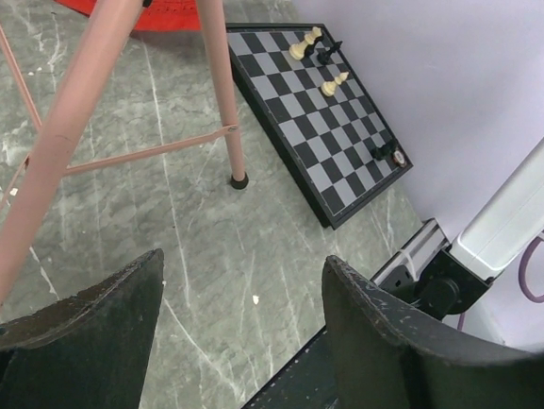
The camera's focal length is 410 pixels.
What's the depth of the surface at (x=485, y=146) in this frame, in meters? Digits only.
0.684
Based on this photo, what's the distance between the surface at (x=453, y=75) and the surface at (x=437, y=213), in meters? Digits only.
0.246
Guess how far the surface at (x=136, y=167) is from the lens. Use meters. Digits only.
0.398
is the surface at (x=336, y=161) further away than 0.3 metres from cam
yes
